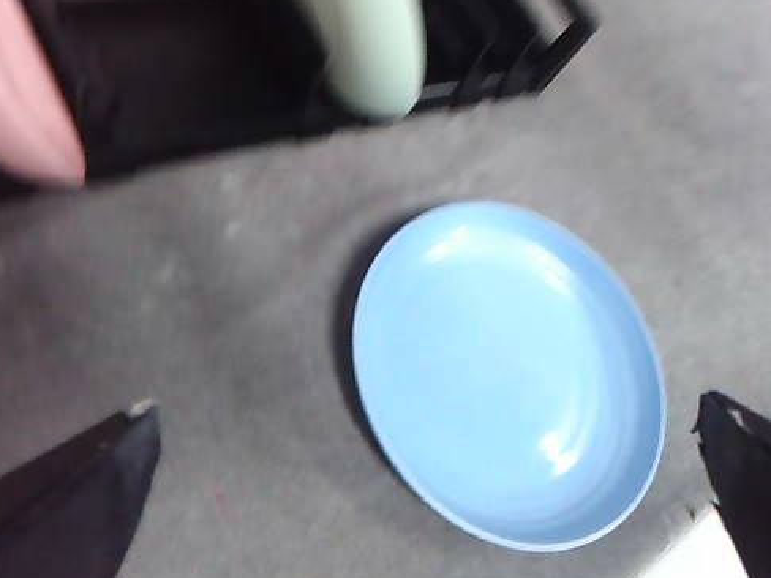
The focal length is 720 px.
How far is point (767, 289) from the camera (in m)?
0.566
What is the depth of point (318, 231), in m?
0.417
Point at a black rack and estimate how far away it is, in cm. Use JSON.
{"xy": [191, 70], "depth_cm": 42.5}
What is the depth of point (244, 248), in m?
0.392
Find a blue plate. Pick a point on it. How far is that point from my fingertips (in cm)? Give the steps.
Where the fingertips would meet: pixel (436, 417), depth: about 12.3 cm
Blue plate: pixel (507, 371), depth: about 42.2 cm
Ahead = object depth - fingertip depth = 42.2 - 12.3 = 29.9 cm
Right of the fingertips: about 4.4 cm
Down from the fingertips: about 4.5 cm
Distance = sqrt(ahead^2 + right^2 + down^2) = sqrt(29.9^2 + 4.4^2 + 4.5^2) = 30.6 cm
